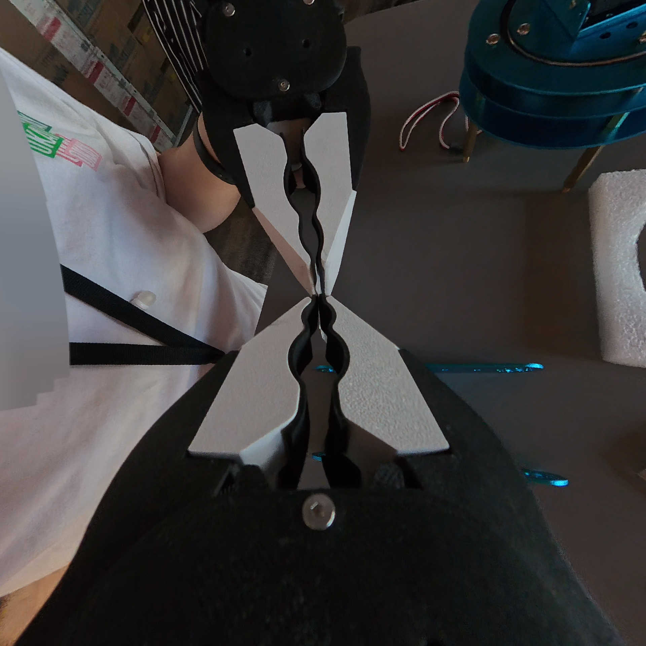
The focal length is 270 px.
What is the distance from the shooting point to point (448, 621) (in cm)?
3.9

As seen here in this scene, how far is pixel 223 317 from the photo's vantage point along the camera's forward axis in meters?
0.279

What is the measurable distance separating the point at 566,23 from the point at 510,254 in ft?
0.364

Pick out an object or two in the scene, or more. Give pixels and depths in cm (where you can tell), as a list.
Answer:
- strip (323, 332)
- foam (618, 272): 14.9 cm
- red-and-white wire (428, 106)

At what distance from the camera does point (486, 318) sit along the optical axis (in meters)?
0.175

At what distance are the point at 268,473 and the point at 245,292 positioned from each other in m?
0.271

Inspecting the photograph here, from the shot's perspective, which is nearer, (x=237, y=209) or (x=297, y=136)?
(x=297, y=136)

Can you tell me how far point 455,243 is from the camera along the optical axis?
195 millimetres

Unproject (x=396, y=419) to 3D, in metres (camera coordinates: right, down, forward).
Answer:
(0.020, 0.026, 0.072)

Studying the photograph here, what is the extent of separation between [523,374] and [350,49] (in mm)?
204

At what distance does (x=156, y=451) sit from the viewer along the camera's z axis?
64mm

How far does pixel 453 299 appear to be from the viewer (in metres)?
0.184

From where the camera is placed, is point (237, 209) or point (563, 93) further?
point (237, 209)

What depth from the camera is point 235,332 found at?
285mm

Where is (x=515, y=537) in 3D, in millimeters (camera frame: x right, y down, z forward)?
(36, 40, 50)

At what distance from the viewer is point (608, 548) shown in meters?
0.129

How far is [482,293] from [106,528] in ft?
0.669

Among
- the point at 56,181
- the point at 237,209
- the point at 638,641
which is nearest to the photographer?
the point at 638,641
